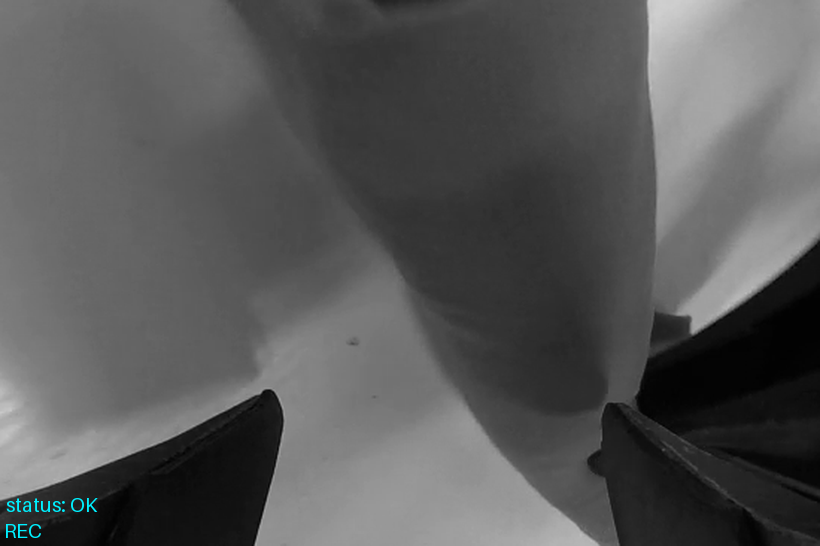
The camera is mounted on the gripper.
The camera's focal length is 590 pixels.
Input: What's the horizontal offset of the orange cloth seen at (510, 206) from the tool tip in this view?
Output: About 16 mm to the right, I think.
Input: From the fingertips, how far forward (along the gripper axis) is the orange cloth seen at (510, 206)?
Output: 24 mm more.
